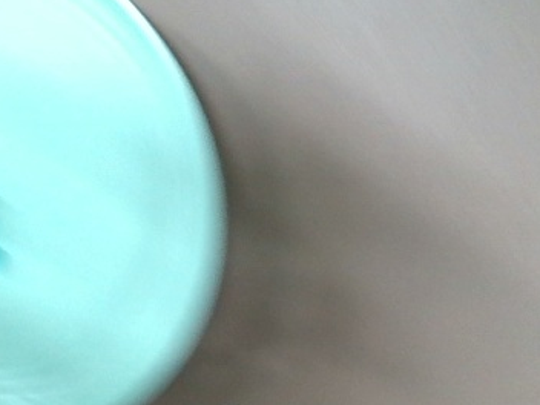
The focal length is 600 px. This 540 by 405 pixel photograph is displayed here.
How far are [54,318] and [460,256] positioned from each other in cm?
16.3

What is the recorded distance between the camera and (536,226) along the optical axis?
0.228 meters

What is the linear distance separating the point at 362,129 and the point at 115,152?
9.2 centimetres

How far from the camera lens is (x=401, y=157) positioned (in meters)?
0.224

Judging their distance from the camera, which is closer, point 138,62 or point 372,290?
point 138,62

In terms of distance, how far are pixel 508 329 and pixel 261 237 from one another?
10.8cm

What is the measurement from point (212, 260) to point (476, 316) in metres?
0.110

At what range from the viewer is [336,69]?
218 mm

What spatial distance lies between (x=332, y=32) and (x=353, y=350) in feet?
0.413

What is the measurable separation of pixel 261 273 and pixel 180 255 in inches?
1.35

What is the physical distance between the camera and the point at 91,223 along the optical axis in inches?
9.02

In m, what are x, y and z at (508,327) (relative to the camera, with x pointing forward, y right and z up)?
(0.238, 0.098, -0.051)

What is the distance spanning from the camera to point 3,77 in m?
0.218

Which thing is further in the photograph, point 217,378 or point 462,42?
point 217,378

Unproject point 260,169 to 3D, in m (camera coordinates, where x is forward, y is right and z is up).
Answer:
(0.228, -0.004, 0.012)

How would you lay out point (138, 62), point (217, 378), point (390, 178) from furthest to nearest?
point (217, 378) > point (390, 178) > point (138, 62)

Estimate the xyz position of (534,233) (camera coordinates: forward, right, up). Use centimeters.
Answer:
(22.8, 10.4, -1.2)

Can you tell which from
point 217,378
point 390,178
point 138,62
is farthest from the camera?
point 217,378

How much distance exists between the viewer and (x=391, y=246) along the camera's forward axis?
232mm

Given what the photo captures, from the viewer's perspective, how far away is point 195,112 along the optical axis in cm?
20.2

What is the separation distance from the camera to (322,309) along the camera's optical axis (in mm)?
239

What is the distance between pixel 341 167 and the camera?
0.226m

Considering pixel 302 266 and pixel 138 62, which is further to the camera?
pixel 302 266
